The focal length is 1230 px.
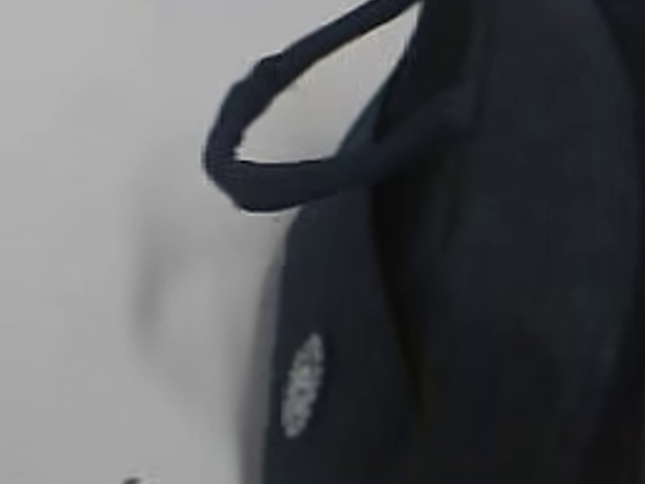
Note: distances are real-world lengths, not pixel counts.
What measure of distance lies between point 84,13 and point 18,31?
1.34 inches

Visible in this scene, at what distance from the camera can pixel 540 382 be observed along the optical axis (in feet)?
0.97

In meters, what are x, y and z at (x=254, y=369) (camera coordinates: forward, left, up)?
(0.457, 0.025, -0.047)

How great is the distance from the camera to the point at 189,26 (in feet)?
1.94

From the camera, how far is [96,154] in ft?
1.71

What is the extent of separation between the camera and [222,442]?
1.420 feet

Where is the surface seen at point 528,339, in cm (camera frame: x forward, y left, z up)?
(29.5, -4.8, -2.3)

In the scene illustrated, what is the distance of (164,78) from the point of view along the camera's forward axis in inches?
22.05

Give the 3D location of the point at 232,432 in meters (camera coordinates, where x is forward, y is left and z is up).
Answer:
(0.436, 0.032, -0.067)

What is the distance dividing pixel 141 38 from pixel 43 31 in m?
0.05

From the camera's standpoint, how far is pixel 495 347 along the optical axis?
0.974 feet

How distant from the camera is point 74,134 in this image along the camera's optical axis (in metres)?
0.53

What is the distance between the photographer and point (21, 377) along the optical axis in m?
0.44

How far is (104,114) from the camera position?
1.766 ft
